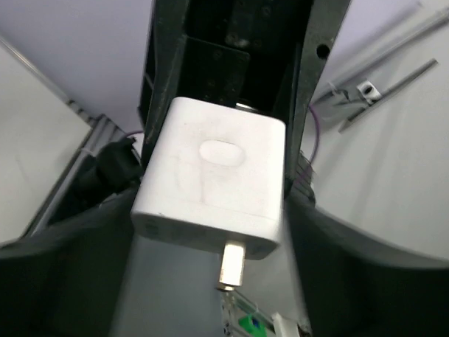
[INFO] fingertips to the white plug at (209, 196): 4.5 cm
